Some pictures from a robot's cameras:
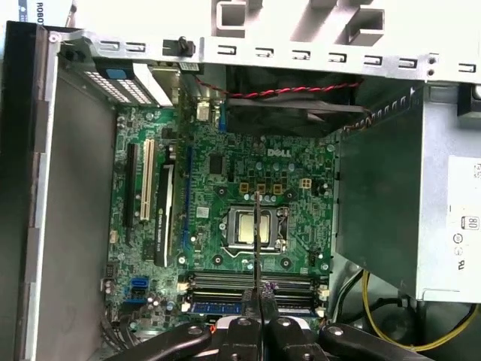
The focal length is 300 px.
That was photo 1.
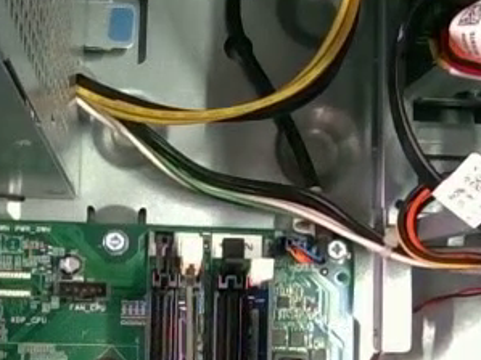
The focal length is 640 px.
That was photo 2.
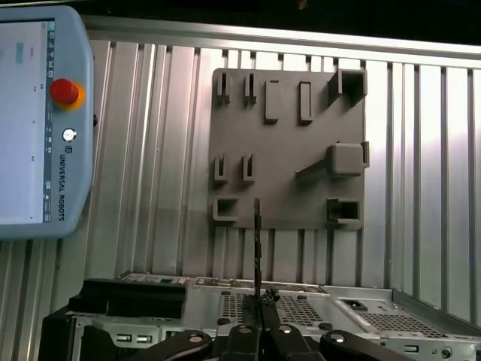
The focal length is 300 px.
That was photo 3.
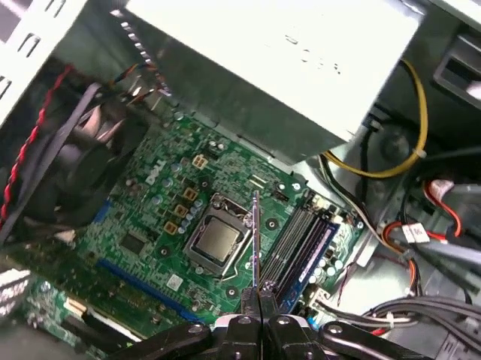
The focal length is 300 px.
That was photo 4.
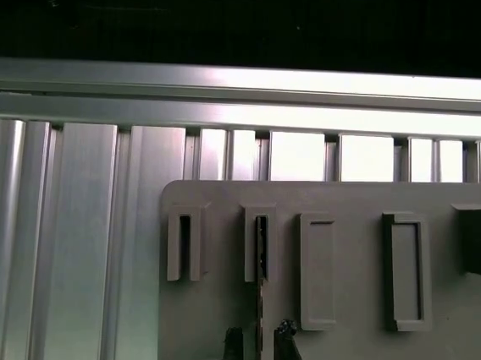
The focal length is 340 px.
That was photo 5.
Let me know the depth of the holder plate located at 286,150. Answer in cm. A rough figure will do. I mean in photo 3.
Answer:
approx. 40 cm
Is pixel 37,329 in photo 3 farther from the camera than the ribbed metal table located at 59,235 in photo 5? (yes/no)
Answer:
yes
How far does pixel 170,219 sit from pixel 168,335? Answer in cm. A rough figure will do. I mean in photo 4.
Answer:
approx. 20 cm
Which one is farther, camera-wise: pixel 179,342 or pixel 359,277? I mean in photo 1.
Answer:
pixel 359,277
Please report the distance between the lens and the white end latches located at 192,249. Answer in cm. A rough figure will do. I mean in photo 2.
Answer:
approx. 20 cm
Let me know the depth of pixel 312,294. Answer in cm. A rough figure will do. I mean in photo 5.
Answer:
approx. 17 cm
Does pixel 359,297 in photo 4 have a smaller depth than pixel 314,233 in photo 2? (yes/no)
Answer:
no
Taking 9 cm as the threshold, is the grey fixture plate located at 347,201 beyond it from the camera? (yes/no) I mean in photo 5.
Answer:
yes
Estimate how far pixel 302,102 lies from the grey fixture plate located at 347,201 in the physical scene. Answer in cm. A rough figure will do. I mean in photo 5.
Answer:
approx. 6 cm
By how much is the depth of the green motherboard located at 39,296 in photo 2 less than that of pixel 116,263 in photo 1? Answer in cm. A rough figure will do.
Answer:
12 cm
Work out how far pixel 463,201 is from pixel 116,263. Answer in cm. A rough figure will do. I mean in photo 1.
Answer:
approx. 31 cm
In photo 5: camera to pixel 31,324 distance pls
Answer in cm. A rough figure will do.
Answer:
approx. 18 cm
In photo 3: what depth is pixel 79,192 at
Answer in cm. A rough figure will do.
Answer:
approx. 35 cm
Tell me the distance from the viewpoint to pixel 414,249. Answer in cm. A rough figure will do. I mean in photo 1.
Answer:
approx. 19 cm
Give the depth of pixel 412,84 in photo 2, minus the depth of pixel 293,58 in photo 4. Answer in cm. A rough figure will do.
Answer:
8 cm
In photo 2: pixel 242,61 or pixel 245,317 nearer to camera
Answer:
pixel 245,317
